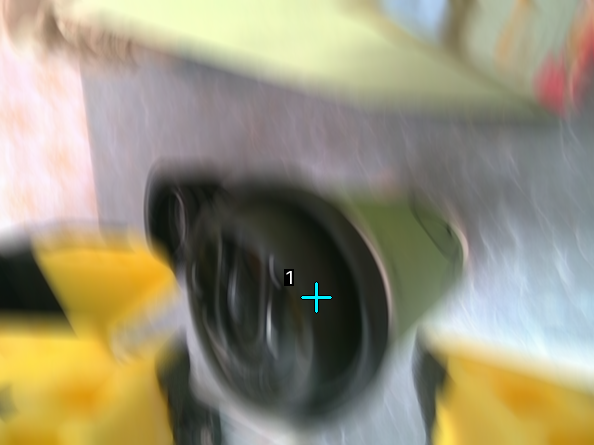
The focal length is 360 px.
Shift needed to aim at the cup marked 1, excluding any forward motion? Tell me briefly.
Just 0.1 in right and 0.4 in up.
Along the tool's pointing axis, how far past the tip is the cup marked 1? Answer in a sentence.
That'd be 0.4 in.
